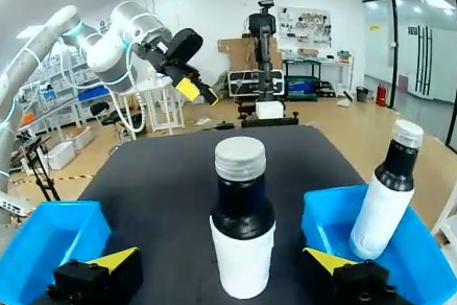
[request] Let me know whether the grey cap at (x=239, y=155) exceeds 0.06 m in width.
1) No
2) Yes
[reply] 1) No
[request] How far is the grey cap at (x=239, y=155) from where the picture was taken?
1) 0.317 m
2) 0.163 m
3) 1.202 m
4) 0.617 m
[reply] 2) 0.163 m
